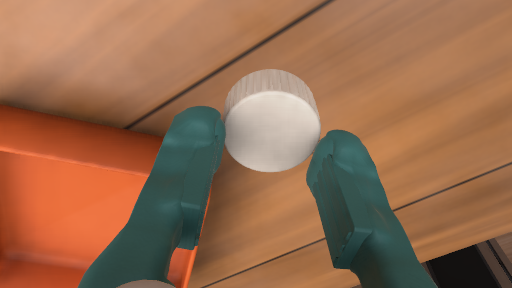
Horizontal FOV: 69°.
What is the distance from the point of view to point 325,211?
0.109 metres

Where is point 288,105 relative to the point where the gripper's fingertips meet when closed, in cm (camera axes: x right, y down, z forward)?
(0.6, -1.3, -1.0)

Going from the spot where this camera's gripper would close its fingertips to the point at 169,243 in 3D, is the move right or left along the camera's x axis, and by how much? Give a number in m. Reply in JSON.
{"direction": "left", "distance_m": 0.022}

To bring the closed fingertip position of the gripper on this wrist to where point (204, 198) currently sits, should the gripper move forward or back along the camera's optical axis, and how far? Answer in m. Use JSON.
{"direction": "back", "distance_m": 0.033}

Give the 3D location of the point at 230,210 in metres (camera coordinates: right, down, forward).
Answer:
(-0.016, 0.043, 0.240)

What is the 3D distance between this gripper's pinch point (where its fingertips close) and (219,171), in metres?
0.102

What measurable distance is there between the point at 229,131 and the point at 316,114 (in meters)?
0.028

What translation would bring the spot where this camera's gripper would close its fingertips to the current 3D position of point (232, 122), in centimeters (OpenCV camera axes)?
(-1.1, -0.8, -0.7)

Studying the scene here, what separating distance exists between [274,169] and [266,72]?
1.29 inches

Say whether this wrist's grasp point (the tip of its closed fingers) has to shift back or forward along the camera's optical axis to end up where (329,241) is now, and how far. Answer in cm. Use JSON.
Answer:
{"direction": "back", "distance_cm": 2.1}

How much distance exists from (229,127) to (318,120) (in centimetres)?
2.8

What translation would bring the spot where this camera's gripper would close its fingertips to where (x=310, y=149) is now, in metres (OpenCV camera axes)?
(0.014, 0.000, 0.000)

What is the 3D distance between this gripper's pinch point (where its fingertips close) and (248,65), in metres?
0.071

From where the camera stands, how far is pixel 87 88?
0.189 metres

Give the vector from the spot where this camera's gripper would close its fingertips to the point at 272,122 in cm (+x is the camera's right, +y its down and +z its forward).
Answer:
(0.1, -0.8, -0.7)

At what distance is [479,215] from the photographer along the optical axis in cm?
24.4

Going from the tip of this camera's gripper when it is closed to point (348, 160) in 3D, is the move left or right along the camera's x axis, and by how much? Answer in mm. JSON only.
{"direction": "right", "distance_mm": 23}

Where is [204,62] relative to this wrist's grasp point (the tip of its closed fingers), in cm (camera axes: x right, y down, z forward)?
(-2.9, -4.1, 5.7)

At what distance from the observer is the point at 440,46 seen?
176 millimetres

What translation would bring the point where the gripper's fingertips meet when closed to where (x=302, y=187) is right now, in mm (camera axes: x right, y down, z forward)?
(25, 25, 106)
